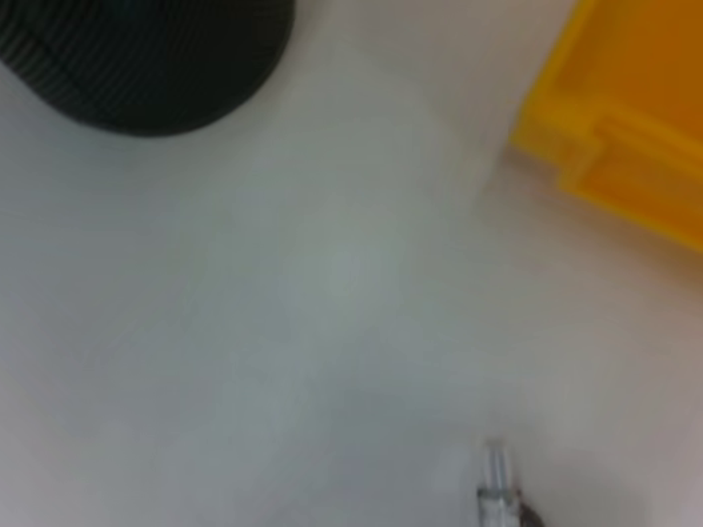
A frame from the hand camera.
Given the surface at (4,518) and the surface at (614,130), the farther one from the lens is the surface at (4,518).
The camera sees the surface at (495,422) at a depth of 20.5 cm.
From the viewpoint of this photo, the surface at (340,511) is 20.1 cm away.
